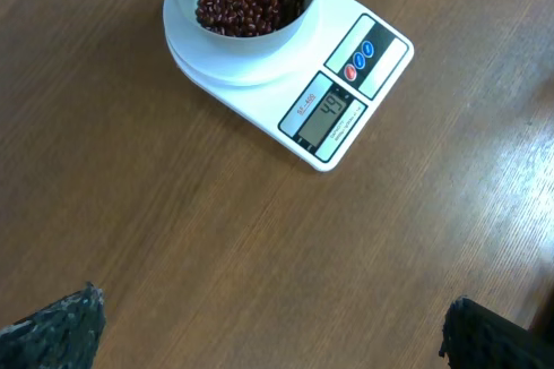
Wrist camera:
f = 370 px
Is the scale at <308, 89> leftward or rightward of the gripper?

Right

What tool-frame translation puts the tip on the bowl at <280, 37>?

Right by 1 millimetre, up by 49 millimetres and forward by 235 millimetres

Looking at the image, does the display at <322, 118> sit to the right of the end effector? Reply YES or NO.

YES

how far in front of the tool tip is the display at <322, 118>, along the approach

About 251 millimetres

How far past the fingertips, in the pointing direction, is the scale at <308, 89>?

About 264 millimetres

